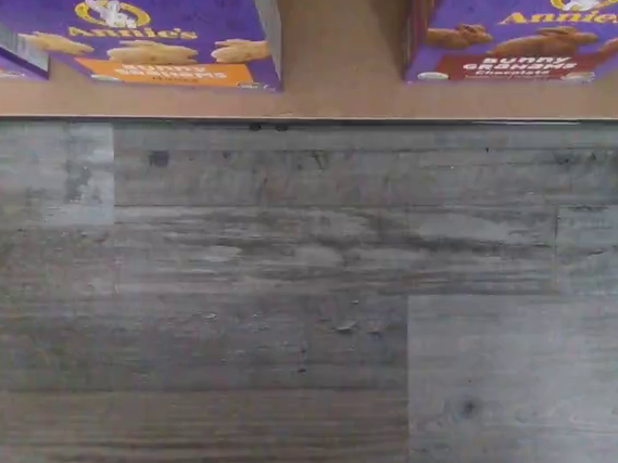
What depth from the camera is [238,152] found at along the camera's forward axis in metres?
0.558

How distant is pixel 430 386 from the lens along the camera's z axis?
550 millimetres

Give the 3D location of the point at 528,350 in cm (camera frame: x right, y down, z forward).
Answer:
(18.5, 10.1, 54.8)

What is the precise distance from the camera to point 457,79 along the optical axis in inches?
18.18

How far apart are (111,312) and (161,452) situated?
0.413ft

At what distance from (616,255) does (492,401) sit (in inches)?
6.33

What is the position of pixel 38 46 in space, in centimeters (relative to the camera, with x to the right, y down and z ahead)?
(-15.4, -10.5, 38.3)

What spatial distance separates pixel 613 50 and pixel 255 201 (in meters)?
0.292

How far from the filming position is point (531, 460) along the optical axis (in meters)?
0.547

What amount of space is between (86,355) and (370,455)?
25.6 centimetres

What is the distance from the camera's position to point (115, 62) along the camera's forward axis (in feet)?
1.341

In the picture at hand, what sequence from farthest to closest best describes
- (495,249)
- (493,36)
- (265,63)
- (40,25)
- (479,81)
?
(495,249)
(479,81)
(265,63)
(493,36)
(40,25)

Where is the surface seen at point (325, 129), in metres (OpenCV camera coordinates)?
(0.014, -0.086, 0.555)

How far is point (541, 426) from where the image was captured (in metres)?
0.547

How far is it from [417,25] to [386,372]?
0.288 meters

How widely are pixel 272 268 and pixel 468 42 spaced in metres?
0.257

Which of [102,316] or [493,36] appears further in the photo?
[102,316]

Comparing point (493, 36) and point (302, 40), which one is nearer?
point (493, 36)

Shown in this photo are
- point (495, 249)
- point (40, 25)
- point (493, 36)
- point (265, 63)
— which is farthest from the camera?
point (495, 249)

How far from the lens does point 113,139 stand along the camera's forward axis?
22.09 inches

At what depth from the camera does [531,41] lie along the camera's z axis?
37.4 centimetres

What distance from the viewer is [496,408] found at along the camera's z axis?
54.8 centimetres
